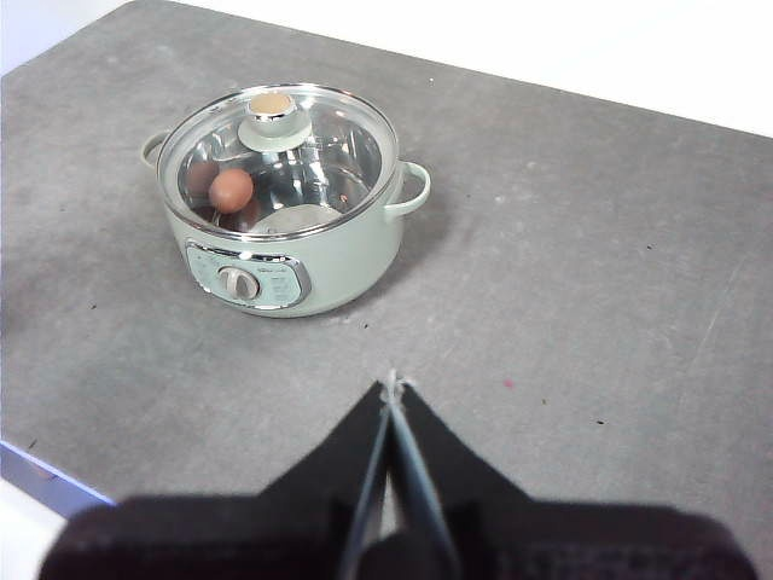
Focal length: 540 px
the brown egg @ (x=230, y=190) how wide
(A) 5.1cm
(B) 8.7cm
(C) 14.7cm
A
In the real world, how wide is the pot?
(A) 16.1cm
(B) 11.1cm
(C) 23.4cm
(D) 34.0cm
C
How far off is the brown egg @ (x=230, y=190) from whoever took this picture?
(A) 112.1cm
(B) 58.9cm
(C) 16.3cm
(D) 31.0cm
B
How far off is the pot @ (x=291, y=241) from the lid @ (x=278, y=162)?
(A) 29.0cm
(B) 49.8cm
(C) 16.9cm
C
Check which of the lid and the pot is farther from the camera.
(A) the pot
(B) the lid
B
